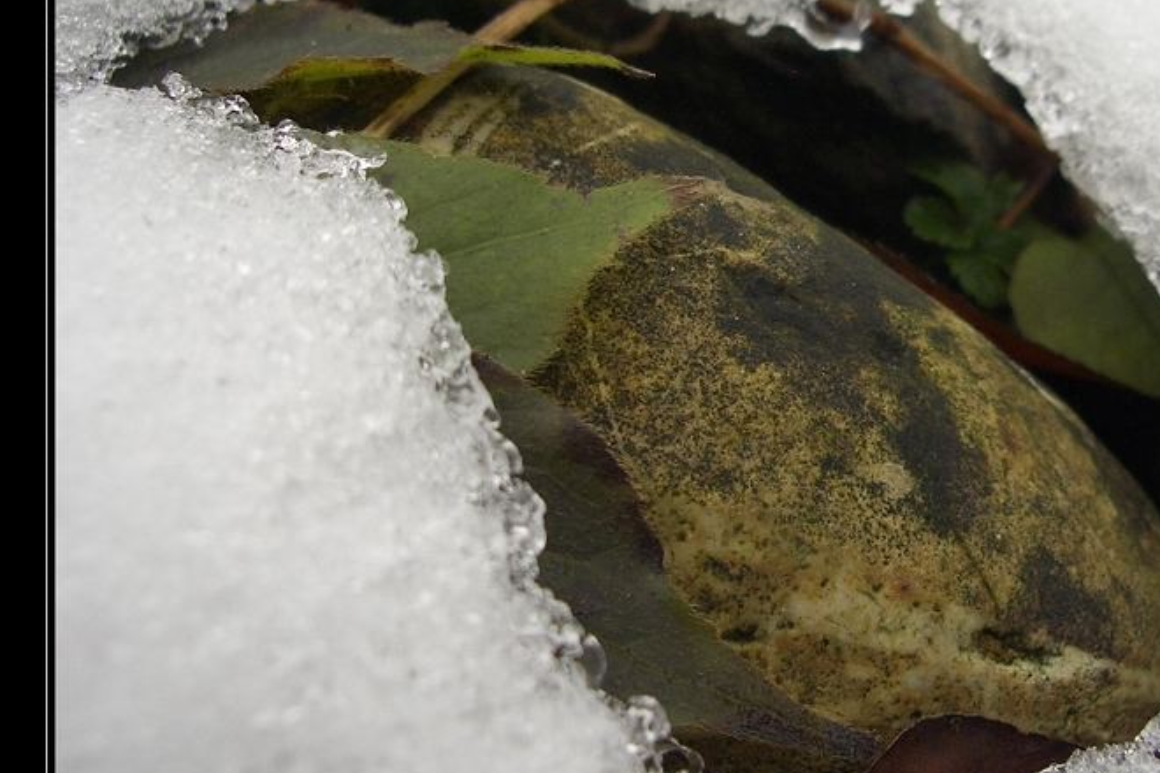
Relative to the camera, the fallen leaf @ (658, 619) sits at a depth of 18 cm.
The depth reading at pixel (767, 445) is 19 cm.
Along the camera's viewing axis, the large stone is 19 cm out.
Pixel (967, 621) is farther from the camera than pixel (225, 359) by 3 cm.
